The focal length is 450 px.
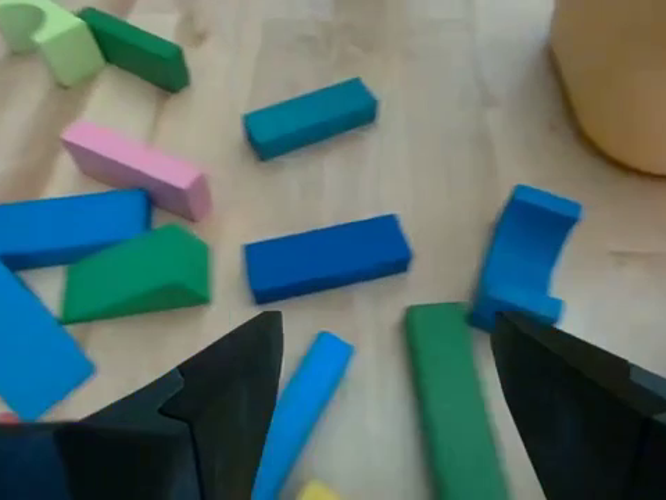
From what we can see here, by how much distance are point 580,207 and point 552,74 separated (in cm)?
13.6

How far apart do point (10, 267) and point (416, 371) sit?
0.18 m

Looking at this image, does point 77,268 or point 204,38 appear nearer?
point 77,268

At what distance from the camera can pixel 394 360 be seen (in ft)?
0.60

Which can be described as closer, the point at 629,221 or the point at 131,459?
the point at 131,459

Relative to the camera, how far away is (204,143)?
247 millimetres

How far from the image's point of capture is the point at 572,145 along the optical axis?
0.813ft

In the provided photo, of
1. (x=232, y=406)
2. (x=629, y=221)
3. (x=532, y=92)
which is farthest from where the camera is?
(x=532, y=92)

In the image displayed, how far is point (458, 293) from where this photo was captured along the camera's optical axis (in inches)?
7.84

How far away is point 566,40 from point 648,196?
102mm

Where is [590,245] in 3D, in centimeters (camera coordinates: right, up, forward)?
(12.4, 0.2, 21.3)

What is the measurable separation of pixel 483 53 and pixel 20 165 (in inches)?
11.08

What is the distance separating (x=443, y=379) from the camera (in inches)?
6.52

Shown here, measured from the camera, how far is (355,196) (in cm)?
22.8

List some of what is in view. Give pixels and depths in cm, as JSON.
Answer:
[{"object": "blue arch", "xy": [527, 257], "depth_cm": 19.4}, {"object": "light-blue bar", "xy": [300, 409], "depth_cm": 15.1}, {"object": "green bar", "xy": [453, 382], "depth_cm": 16.5}]

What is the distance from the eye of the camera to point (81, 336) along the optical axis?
18.8 cm

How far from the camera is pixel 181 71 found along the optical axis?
26.0cm

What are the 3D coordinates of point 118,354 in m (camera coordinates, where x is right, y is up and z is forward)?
(-0.087, -0.043, 0.184)
